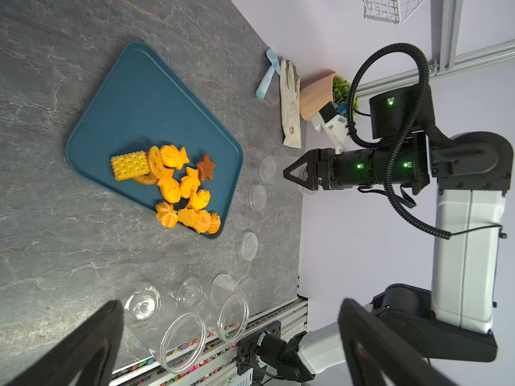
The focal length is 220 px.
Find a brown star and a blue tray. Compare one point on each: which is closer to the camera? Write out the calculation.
Brown star: at (204, 165), depth ≈ 41.3 cm
Blue tray: at (144, 110), depth ≈ 34.3 cm
Depths: 34.3 < 41.3
Closer to the camera: blue tray
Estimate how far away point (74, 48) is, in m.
0.276
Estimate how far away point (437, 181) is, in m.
0.271
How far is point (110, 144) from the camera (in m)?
0.306
